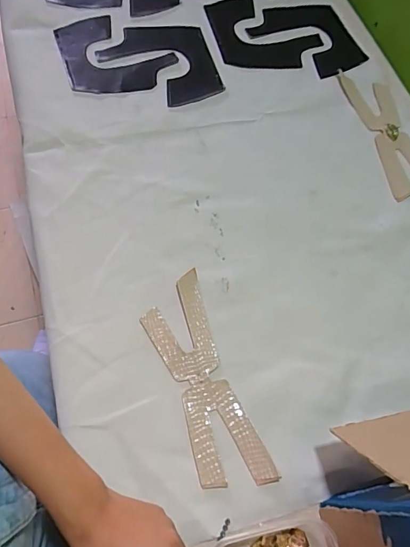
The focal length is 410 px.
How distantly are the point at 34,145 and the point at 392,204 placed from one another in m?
0.505

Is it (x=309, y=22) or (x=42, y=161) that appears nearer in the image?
(x=42, y=161)

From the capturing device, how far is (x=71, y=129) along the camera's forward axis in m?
0.560

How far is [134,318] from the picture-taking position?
0.475 m

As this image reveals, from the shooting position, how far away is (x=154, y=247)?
511 millimetres

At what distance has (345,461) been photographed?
0.434 metres

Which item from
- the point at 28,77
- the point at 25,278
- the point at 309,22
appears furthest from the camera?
the point at 25,278

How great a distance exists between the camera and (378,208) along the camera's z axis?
1.863 feet

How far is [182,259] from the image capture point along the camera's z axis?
51.1 centimetres

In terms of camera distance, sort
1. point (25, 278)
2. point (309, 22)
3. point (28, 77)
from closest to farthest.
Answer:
point (28, 77) → point (309, 22) → point (25, 278)

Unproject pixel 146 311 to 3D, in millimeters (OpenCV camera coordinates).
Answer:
(-70, 45, 480)

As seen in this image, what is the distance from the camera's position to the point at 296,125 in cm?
61.0

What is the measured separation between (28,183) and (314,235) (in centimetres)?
38.8

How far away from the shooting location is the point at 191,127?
1.947ft

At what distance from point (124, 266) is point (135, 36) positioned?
16.87 inches

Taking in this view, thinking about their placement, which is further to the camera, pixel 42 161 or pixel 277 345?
pixel 42 161

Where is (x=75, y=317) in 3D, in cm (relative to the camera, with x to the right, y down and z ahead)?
(-15.0, 5.1, 46.5)

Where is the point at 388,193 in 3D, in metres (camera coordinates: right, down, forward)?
(0.255, -0.112, 0.580)

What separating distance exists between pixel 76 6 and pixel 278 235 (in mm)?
554

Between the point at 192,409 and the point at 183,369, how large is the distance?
4.3 cm

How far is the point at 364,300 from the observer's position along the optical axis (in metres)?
0.510

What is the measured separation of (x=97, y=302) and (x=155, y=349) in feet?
0.287

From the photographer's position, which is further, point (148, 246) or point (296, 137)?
point (296, 137)
